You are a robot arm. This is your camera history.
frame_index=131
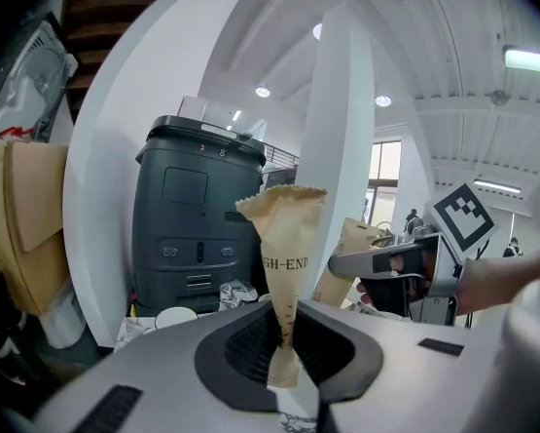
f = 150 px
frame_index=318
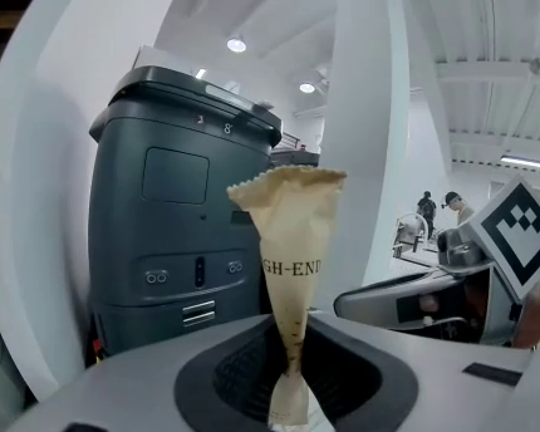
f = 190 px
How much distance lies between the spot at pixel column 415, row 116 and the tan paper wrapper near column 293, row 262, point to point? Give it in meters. About 6.420 m, straight-line.
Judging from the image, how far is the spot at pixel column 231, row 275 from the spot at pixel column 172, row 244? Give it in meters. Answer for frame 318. Around 0.212 m.
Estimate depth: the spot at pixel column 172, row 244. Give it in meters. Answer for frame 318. The spot at pixel column 172, row 244 sits about 0.449 m away.
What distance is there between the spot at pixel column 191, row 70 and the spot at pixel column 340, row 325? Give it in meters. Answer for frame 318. Looks like 5.975 m.
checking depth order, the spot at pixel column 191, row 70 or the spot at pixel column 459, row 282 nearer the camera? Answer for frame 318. The spot at pixel column 459, row 282.
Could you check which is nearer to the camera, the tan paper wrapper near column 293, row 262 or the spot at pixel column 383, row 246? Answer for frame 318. That would be the tan paper wrapper near column 293, row 262.
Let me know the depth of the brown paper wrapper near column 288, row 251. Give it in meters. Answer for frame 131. It's roughly 0.074 m from the lens.
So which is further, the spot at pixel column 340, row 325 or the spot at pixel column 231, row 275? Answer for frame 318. Probably the spot at pixel column 231, row 275.
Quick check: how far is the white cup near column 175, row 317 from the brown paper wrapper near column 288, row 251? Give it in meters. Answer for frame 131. Close to 0.274 m.
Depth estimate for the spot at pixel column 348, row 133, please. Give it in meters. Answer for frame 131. It's 0.423 m away.
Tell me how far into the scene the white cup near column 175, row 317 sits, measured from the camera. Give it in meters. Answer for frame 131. I'd say 0.206 m.
